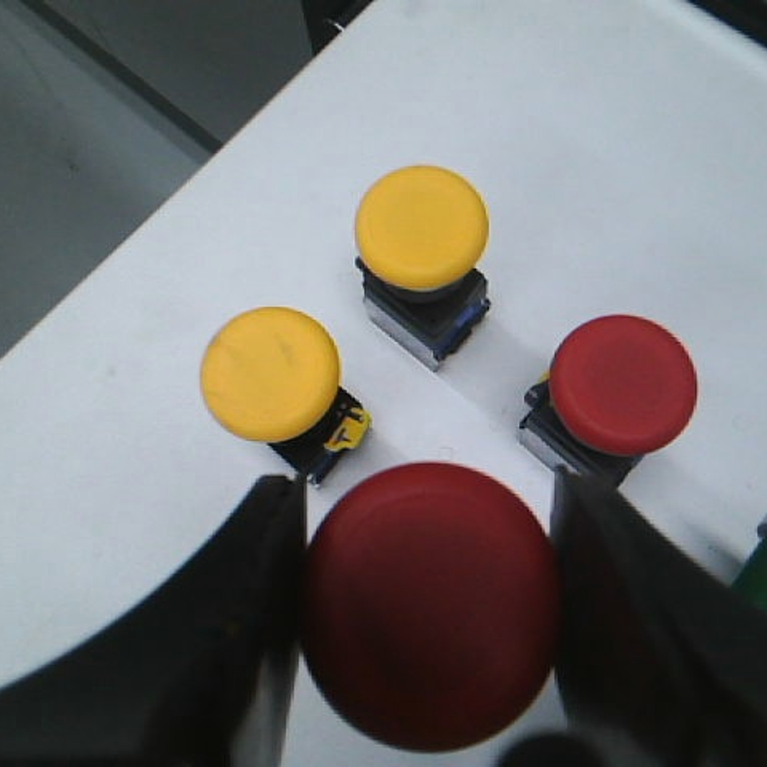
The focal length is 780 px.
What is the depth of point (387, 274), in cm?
22.0
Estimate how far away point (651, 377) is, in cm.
20.6
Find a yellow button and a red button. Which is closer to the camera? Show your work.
Yellow button: at (422, 222), depth ≈ 22.3 cm
Red button: at (433, 582), depth ≈ 10.5 cm
Depths: 10.5 < 22.3
Closer to the camera: red button
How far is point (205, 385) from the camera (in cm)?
21.2
